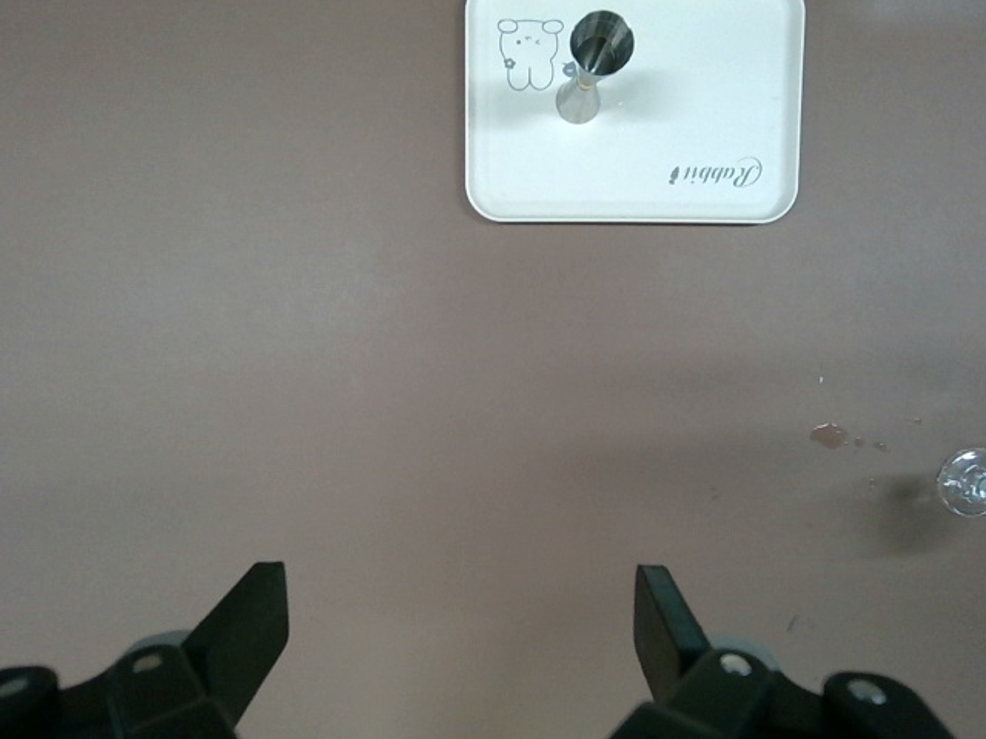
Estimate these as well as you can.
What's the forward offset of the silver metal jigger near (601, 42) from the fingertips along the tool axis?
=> 29.6cm
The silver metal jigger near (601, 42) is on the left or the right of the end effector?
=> right
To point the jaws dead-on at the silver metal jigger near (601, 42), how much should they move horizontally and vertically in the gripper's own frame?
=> 8.6cm to the right and 28.2cm up
